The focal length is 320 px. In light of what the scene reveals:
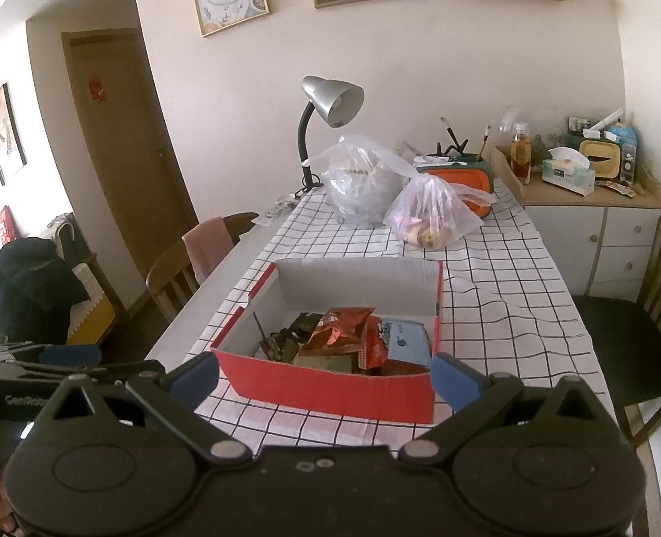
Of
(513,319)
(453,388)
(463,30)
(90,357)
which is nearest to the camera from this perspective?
(453,388)

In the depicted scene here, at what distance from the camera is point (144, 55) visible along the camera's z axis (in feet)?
6.96

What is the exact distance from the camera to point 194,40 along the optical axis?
38.30 inches

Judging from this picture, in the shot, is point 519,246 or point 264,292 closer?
point 264,292

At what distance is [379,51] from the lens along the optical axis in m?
0.91

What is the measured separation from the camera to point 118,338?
186.6 cm

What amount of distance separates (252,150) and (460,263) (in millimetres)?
925

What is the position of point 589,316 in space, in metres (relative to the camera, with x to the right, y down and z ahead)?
(0.821, 0.144, 0.793)

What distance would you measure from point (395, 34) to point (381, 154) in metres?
0.59

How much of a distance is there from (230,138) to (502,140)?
3.277 ft

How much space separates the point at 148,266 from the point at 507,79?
2.61 m

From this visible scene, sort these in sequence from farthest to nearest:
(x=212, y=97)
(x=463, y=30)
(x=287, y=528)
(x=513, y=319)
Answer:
(x=212, y=97) → (x=463, y=30) → (x=513, y=319) → (x=287, y=528)

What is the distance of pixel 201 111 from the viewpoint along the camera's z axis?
3.753 feet

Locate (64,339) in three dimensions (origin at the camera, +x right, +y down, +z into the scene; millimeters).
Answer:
(-1448, 373, 1317)

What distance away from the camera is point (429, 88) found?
944 mm

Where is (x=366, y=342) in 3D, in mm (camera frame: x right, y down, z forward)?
(47, 95, 416)

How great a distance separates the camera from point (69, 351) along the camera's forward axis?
0.583 ft

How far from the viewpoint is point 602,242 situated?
0.74 metres

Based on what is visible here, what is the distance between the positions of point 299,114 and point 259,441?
3.466 feet

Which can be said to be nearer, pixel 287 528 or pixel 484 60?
pixel 287 528

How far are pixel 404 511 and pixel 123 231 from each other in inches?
100.40

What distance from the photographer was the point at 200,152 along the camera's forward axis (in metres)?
1.25

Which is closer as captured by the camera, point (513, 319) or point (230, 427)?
point (230, 427)
